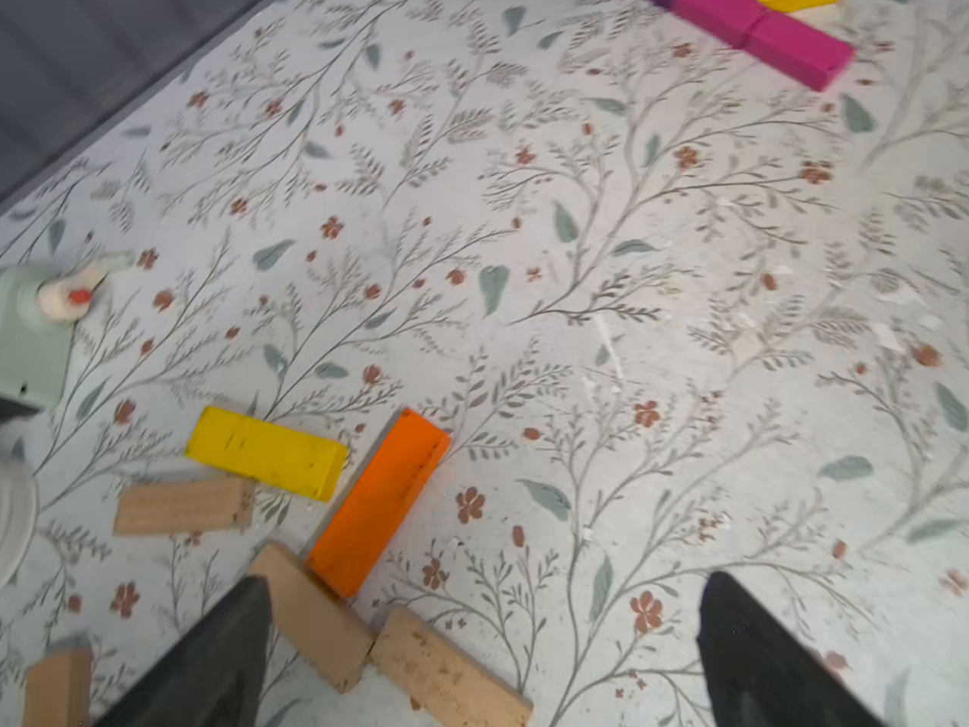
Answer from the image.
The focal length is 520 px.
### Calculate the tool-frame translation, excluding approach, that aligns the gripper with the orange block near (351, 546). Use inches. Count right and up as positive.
-2.6, -5.1

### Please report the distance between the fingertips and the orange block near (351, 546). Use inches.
7.4

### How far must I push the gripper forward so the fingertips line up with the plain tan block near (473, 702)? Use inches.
2.6

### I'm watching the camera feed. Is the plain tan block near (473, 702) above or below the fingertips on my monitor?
below

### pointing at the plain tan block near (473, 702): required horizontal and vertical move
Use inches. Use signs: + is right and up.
-0.1, -6.2

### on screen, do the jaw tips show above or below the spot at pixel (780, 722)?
above

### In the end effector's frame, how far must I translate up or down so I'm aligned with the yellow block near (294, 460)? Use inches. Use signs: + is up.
-4.3

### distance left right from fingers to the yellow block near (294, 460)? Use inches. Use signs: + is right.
-4.0

